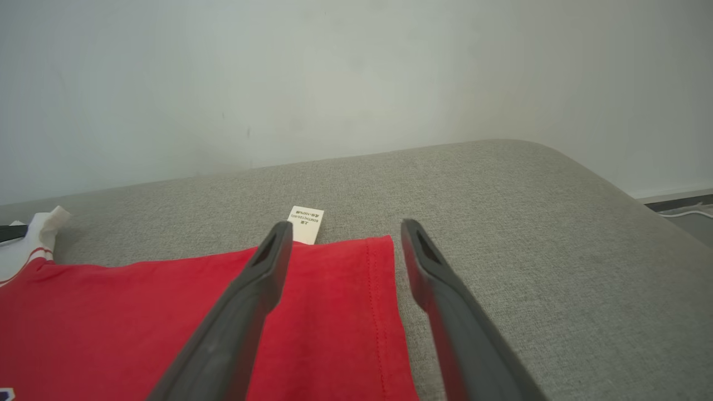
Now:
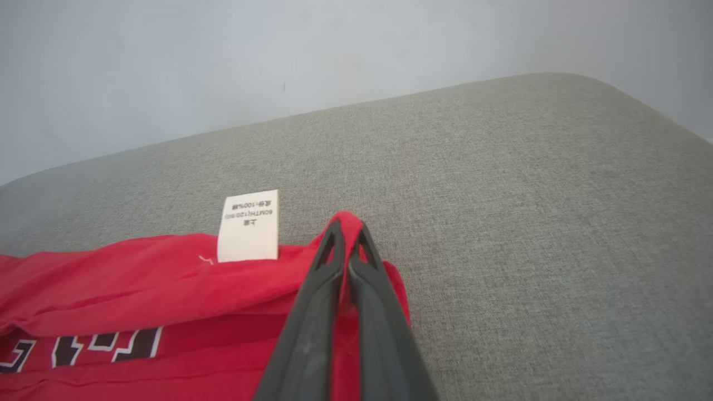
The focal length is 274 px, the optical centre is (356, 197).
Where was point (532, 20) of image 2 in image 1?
[491, 93]
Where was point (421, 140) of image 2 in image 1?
[409, 215]
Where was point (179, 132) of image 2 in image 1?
[118, 174]
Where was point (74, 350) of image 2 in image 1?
out of view
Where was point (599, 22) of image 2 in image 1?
[546, 99]
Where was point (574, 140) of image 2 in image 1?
[555, 222]
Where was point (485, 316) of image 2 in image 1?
out of view
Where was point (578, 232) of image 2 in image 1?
[588, 335]
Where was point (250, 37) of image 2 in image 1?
[216, 81]
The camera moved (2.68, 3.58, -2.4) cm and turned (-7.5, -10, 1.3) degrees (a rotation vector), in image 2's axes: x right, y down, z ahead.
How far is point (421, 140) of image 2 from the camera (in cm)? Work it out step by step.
In image 1: (409, 215)
Lens distortion: small
Without the rotation = (409, 215) rotated by (7.5, 10, -1.3) degrees = (461, 177)
Shift in x = 461 - 421 = 40 px
Pixels from centre = 461 - 356 = 105 px
Depth = (focal length * move right - pixels from centre * move ahead) / shift = (274 * 2.68 - 105 * (-2.4)) / 40 = (734.32 - (-252)) / 40 = 986.32 / 40 = 24.7 cm
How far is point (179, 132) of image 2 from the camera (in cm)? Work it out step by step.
In image 1: (118, 174)
Lens distortion: too large to triangulate
Estimated depth: about 55.9 cm
